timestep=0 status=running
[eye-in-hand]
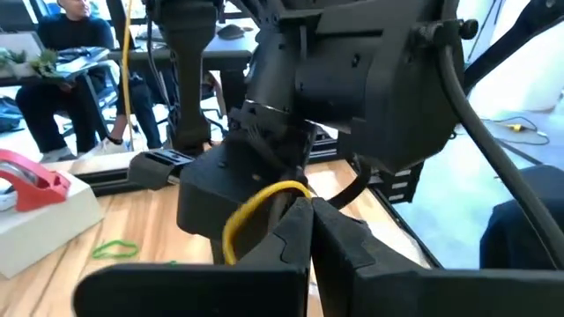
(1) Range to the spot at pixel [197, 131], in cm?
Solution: 55.6 cm
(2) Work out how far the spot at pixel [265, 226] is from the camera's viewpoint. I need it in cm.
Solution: 13.8 cm
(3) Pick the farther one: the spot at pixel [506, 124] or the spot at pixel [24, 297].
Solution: the spot at pixel [506, 124]
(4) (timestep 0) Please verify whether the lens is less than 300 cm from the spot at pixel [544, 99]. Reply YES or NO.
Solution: YES
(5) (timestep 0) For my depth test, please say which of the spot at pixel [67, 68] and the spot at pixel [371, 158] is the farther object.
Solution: the spot at pixel [67, 68]
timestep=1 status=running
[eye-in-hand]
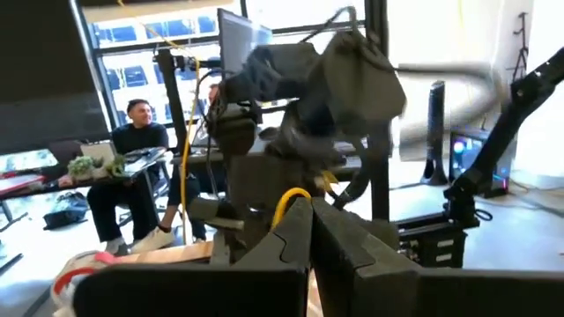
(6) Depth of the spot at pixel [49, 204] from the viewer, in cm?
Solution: 309.2 cm
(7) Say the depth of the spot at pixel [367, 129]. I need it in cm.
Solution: 20.9 cm
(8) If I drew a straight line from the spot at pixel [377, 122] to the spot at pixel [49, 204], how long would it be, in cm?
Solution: 394.8 cm
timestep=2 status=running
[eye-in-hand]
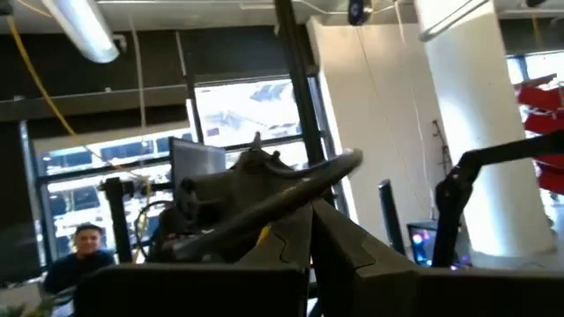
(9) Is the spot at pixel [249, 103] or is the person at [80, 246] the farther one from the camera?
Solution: the spot at pixel [249, 103]
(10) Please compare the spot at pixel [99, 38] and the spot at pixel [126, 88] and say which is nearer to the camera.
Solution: the spot at pixel [99, 38]
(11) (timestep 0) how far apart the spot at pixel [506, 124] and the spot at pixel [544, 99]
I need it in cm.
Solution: 41.0 cm
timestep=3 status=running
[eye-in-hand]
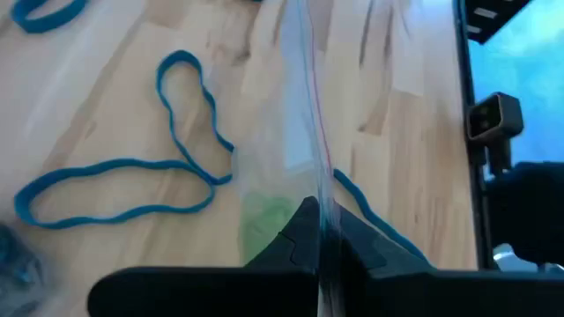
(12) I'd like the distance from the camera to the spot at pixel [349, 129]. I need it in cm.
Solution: 32.1 cm
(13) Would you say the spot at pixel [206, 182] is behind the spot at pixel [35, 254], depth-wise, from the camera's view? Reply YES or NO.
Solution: YES
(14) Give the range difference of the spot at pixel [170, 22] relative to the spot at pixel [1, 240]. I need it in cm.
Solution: 14.3 cm
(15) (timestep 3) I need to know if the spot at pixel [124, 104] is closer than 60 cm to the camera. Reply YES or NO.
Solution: YES
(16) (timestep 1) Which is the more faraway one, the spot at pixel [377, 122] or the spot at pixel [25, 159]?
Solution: the spot at pixel [25, 159]
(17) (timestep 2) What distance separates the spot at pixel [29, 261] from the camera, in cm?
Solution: 213.6 cm
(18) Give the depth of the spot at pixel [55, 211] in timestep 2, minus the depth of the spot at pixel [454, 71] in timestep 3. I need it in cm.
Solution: 189.4 cm
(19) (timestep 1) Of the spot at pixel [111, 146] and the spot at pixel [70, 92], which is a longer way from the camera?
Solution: the spot at pixel [70, 92]
